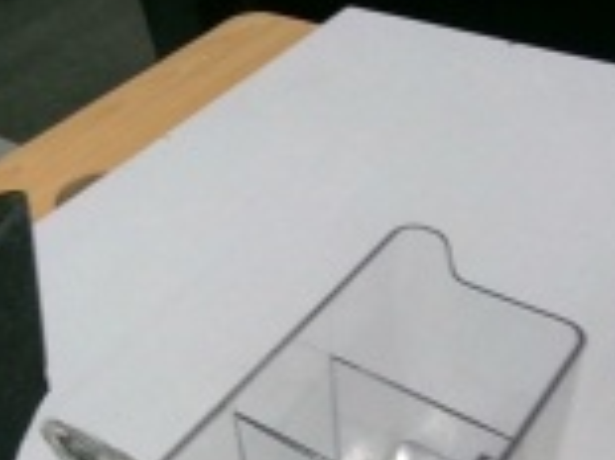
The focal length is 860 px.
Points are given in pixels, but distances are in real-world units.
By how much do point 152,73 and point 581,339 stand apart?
1.447 ft

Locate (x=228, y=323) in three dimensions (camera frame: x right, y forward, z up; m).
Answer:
(-0.035, 0.380, -0.042)

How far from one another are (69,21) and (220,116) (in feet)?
6.04

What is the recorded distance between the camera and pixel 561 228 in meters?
0.42

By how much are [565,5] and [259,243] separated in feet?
1.93

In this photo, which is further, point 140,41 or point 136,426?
point 140,41

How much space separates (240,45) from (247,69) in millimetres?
38

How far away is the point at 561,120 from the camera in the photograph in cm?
49.2

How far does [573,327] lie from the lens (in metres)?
0.24

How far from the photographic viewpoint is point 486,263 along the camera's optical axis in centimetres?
40.1

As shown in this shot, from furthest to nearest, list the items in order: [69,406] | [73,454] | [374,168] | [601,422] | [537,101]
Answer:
[537,101] > [374,168] > [69,406] > [601,422] > [73,454]

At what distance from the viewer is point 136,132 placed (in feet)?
1.79

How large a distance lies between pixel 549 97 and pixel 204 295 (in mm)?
247

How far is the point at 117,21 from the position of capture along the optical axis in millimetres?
2194

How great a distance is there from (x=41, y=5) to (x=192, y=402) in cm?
219.9

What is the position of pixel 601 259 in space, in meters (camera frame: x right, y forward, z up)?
(0.133, 0.397, -0.014)

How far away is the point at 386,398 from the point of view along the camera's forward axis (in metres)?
0.24

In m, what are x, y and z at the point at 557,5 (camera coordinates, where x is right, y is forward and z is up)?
(0.252, 0.895, 0.225)

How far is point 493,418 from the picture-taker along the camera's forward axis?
263 mm

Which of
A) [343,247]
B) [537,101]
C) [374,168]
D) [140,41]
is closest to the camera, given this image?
[343,247]

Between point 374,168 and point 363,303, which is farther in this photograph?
point 374,168

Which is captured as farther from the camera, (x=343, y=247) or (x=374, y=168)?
(x=374, y=168)

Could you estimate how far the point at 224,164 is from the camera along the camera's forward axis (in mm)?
483
